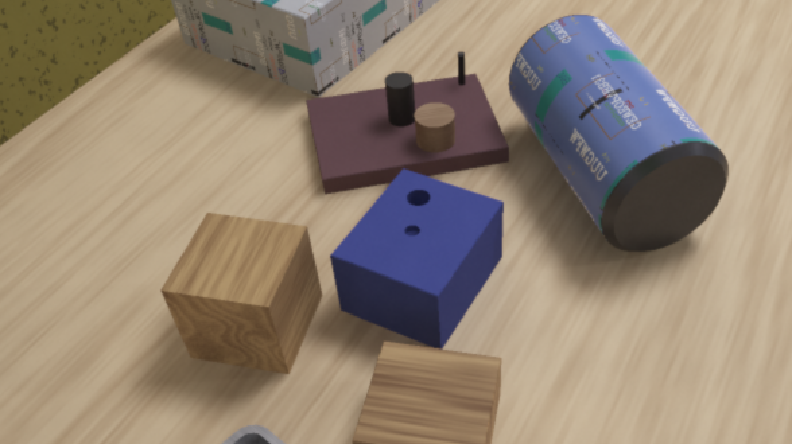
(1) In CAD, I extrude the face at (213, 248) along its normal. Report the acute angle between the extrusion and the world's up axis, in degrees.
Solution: 0 deg
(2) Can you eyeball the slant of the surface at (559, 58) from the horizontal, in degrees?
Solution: 32 deg
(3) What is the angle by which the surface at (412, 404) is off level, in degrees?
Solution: 0 deg
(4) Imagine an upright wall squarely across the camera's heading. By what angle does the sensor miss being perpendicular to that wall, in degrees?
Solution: 46 deg
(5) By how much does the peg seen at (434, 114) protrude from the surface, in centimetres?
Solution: 1.7 cm
